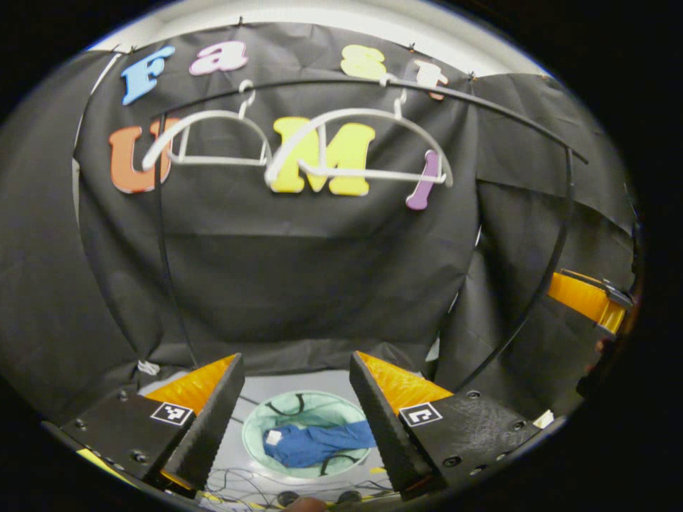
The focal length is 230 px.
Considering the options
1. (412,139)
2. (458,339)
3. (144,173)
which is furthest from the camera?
(458,339)

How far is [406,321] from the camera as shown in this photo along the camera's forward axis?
93.0 cm

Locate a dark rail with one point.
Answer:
[488, 107]

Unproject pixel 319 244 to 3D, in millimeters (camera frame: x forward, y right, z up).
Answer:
(736, -70, 41)

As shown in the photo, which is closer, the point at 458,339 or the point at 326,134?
the point at 326,134

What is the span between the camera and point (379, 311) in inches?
35.12

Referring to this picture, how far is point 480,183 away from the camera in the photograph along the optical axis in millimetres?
785

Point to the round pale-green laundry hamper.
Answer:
(274, 415)

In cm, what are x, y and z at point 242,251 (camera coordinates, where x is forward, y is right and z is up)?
(67.5, -31.2, 1.8)

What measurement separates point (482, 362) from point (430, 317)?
34.7cm

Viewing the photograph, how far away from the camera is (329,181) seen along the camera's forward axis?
676 millimetres

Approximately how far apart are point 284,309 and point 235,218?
0.408m

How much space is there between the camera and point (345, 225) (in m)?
0.734

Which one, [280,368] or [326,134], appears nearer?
[326,134]

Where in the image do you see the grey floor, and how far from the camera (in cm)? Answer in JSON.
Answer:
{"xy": [269, 388], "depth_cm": 81.7}

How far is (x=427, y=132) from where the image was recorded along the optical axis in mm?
701

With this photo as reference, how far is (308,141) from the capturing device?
2.010ft

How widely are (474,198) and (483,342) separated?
65.5cm

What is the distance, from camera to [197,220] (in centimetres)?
60.3

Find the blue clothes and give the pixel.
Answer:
(314, 443)

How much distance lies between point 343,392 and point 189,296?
2.661ft
